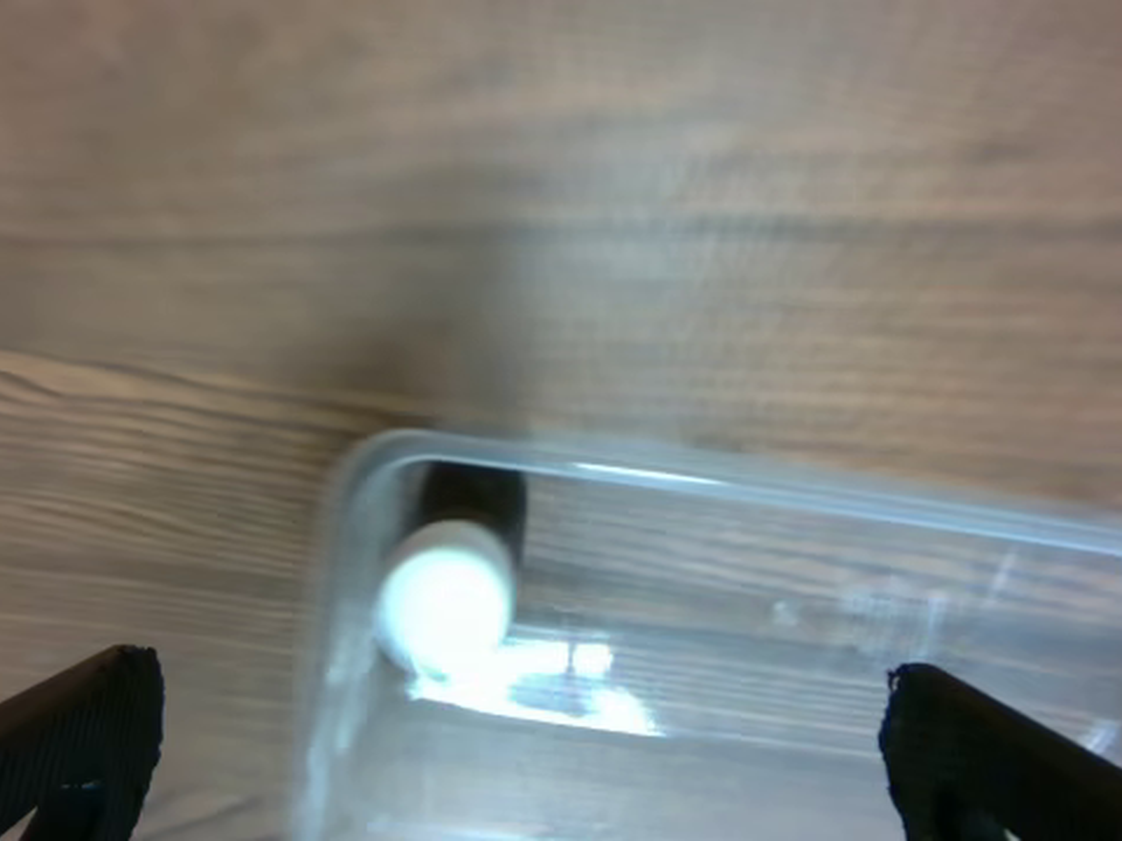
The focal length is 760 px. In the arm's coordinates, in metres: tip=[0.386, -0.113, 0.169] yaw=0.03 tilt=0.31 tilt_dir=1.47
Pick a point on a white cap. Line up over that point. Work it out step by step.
White cap: pixel (447, 596)
Going straight down, the gripper lands at: (500, 527)
Error right in the image ≈ -0.011 m
Error up in the image ≈ -0.015 m
Image right, in the arm's axes = (cos(yaw), sin(yaw)) = (cos(0.03), sin(0.03)) = (1.000, 0.030)
Image up, in the arm's axes = (-sin(yaw), cos(yaw)) = (-0.030, 1.000)
Move = error right * image right + error up * image up = -0.011 * (1.000, 0.030) + (-0.015) * (-0.030, 1.000) = (-0.011, -0.015) m
New position = tip + move = (0.386, -0.113) + (-0.011, -0.015) = (0.375, -0.128) m
Length of the move = sqrt((-0.011)^2 + (-0.015)^2) = 0.019 m
Already lined up (within 0.02 m)? 0.019 < 0.02, so yes
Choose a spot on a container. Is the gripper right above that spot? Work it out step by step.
Container: pixel (742, 582)
Going straight down, the gripper lands at: (500, 527)
Error right in the image ≈ 0.094 m
Error up in the image ≈ -0.054 m
Image right, in the arm's axes = (cos(yaw), sin(yaw)) = (cos(0.03), sin(0.03)) = (1.000, 0.030)
Image up, in the arm's axes = (-sin(yaw), cos(yaw)) = (-0.030, 1.000)
Move = error right * image right + error up * image up = 0.094 * (1.000, 0.030) + (-0.054) * (-0.030, 1.000) = (0.096, -0.051) m
New position = tip + move = (0.386, -0.113) + (0.096, -0.051) = (0.482, -0.164) m
Length of the move = sqrt(0.096^2 + (-0.051)^2) = 0.109 m
Lined up (within 0.02 m)? 0.109 >= 0.02, so no
